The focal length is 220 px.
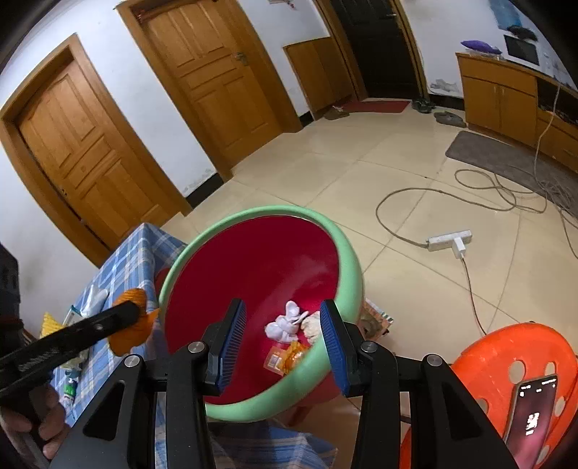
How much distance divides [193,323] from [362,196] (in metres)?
0.975

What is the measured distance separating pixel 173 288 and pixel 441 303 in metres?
0.712

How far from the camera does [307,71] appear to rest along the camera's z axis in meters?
1.732

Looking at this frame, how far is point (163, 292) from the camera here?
0.259 metres

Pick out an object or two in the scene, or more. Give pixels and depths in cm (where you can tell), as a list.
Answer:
- tablecloth (133, 260): 32.8 cm
- orange stool (520, 364)
- wooden doors (202, 94): 153.3 cm

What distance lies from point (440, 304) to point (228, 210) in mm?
1344

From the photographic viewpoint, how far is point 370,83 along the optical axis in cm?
196.2

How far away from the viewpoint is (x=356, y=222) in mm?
943

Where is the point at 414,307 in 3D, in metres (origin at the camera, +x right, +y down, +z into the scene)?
(0.406, 0.191, 0.595)

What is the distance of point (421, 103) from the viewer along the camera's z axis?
1.420 metres

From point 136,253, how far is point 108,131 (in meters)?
1.723

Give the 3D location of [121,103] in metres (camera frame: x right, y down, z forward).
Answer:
(-1.175, -1.038, 1.030)

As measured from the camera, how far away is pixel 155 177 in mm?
1496

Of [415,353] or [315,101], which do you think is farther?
[315,101]

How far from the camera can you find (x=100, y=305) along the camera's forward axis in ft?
0.894

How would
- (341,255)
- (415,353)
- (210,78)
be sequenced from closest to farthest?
(341,255), (415,353), (210,78)

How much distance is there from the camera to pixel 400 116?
148.9 cm

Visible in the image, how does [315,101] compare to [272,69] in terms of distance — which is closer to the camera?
[272,69]
